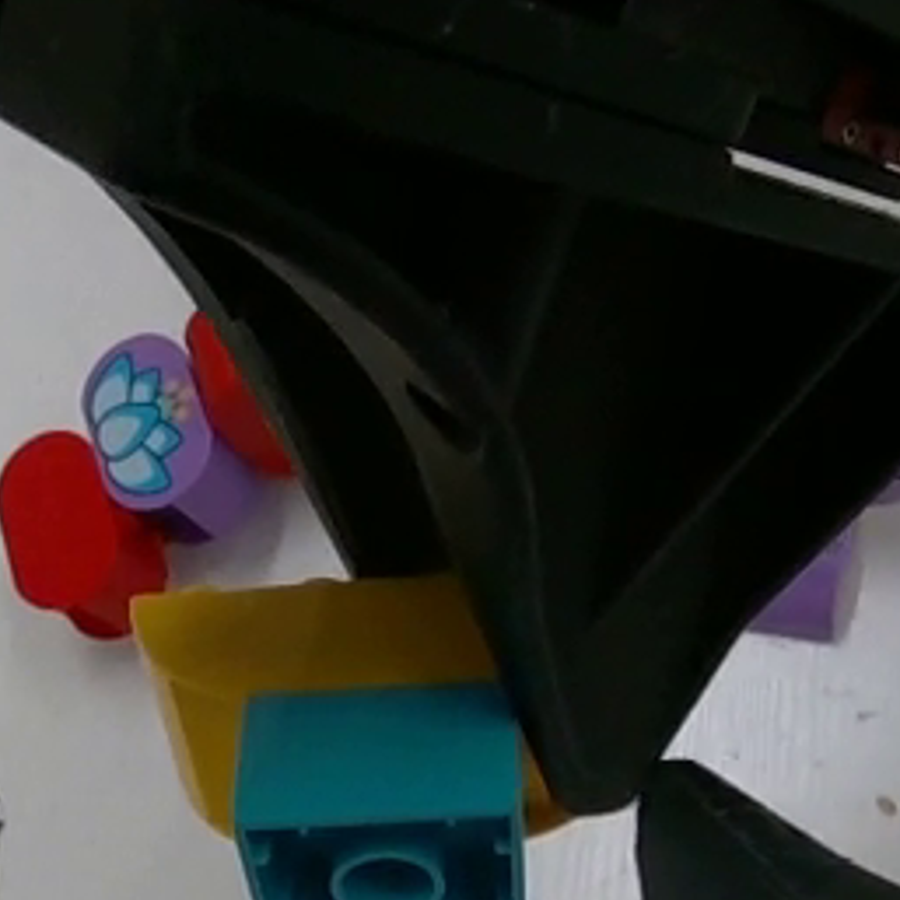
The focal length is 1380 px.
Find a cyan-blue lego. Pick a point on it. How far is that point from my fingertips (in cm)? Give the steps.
Where the fingertips would meet: pixel (302, 789), depth ≈ 14.9 cm
Cyan-blue lego: pixel (383, 821), depth ≈ 14.6 cm
Forward = object depth − fingertip depth = 14.6 − 14.9 = -0.3 cm
Right of the fingertips ≈ 0.9 cm
Down from the fingertips ≈ 0.3 cm
Distance = √(forward² + right² + down²) = √((-0.3)² + 0.9² + 0.3²) = 1.0 cm
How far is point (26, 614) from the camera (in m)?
0.47
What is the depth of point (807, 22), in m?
0.11
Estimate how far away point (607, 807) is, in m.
0.17
